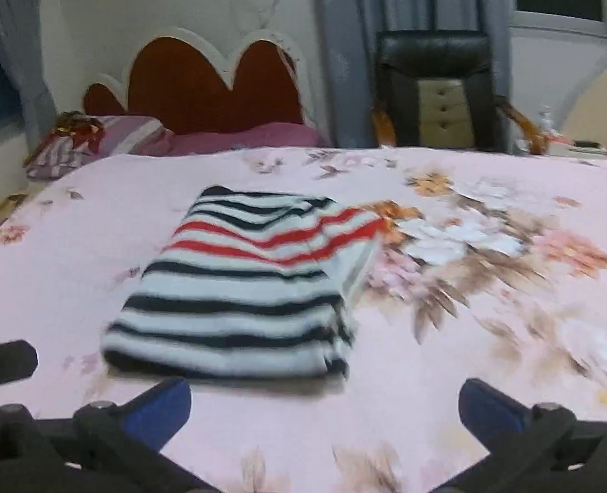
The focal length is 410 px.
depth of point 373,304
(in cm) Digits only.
34.1
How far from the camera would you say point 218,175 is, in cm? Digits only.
64.8
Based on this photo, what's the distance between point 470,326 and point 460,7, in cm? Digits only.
151.3
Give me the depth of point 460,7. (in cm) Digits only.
133.3
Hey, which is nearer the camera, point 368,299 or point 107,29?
point 368,299
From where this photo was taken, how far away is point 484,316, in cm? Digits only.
30.5
